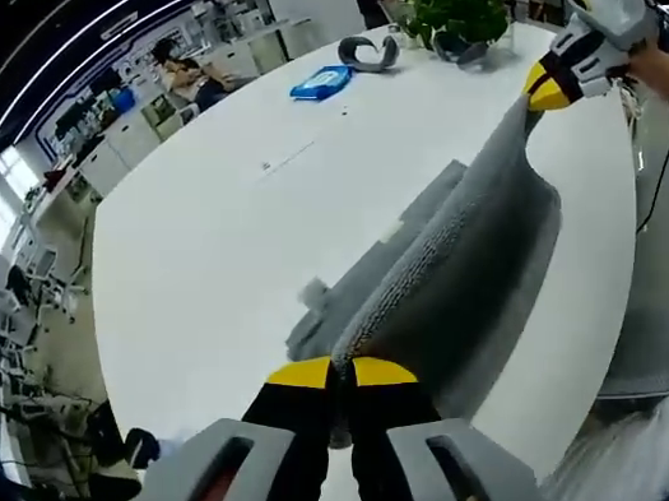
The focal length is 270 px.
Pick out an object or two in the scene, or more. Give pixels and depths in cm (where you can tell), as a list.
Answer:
- white table (233, 217): 41.4 cm
- grey towel (464, 263)

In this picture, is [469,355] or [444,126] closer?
[469,355]

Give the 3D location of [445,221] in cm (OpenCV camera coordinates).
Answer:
(6.2, -1.6, 14.2)

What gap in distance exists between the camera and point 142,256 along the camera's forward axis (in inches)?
17.06

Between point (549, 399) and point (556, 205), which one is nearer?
point (549, 399)

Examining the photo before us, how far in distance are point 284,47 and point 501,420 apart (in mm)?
4368

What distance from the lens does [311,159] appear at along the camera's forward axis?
445 mm

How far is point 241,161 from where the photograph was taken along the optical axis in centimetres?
51.0

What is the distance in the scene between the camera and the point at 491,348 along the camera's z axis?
0.691ft

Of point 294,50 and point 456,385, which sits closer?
point 456,385

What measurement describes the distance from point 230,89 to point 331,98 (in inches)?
62.37

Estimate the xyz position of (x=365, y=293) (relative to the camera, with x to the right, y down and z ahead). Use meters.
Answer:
(0.032, 0.046, 0.286)

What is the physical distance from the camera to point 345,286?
297 millimetres

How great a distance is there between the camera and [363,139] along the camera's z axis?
0.443 metres

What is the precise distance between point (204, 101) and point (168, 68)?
48.6 centimetres

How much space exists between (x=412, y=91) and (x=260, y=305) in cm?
54.1

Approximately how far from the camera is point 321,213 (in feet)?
1.209

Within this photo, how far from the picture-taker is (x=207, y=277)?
35.9 cm
